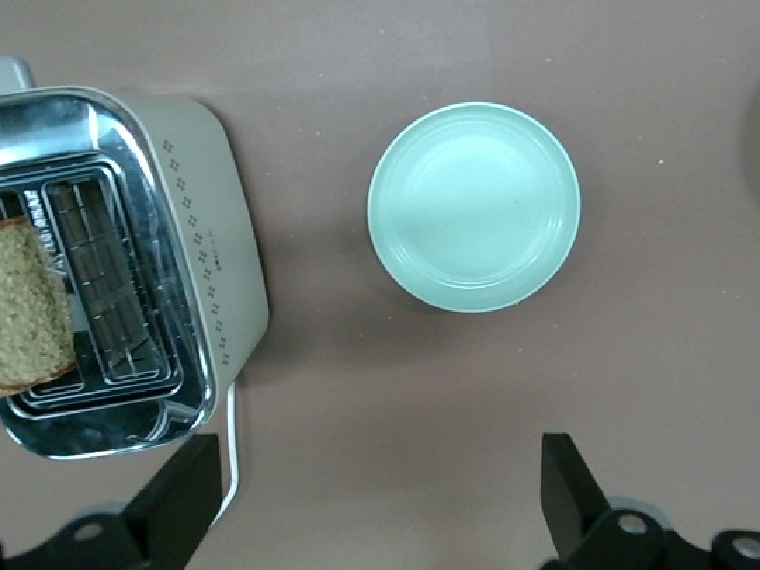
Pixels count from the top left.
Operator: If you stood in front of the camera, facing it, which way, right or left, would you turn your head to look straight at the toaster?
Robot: right
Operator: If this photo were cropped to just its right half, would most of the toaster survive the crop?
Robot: no
